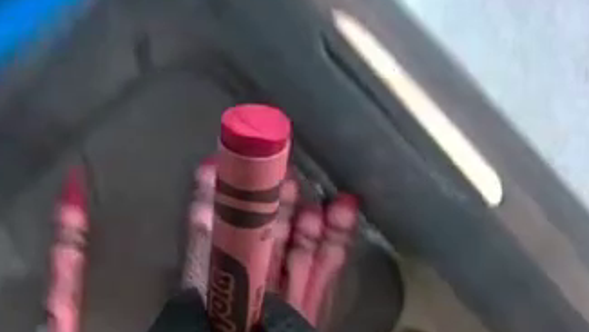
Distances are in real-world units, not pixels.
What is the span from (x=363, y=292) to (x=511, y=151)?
0.262 ft

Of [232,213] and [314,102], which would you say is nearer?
[232,213]

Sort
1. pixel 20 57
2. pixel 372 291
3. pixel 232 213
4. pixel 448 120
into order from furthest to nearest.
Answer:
pixel 372 291
pixel 20 57
pixel 448 120
pixel 232 213

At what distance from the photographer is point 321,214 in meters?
0.189

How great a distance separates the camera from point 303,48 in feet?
0.501

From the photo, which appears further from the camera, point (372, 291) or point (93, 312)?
point (372, 291)

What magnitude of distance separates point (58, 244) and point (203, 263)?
0.045m

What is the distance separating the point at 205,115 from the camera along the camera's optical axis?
18.9 cm

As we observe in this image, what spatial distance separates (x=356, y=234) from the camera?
194mm

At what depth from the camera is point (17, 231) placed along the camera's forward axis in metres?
0.169

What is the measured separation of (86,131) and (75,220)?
29mm

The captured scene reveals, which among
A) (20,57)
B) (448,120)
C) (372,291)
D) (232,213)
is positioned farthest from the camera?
(372,291)

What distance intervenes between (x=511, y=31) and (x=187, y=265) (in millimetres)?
1160

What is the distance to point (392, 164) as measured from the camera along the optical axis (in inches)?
6.53

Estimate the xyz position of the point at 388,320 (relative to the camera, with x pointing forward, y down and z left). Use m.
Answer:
(0.197, 0.050, -0.030)

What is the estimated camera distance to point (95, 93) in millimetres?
178

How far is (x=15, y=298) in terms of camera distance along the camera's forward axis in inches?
6.56

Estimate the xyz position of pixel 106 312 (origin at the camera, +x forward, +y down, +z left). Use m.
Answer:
(0.174, 0.045, 0.058)

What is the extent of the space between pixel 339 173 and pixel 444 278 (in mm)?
45

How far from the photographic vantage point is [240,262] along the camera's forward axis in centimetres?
8.7

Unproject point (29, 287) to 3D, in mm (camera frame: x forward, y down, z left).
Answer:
(168, 37, 81)
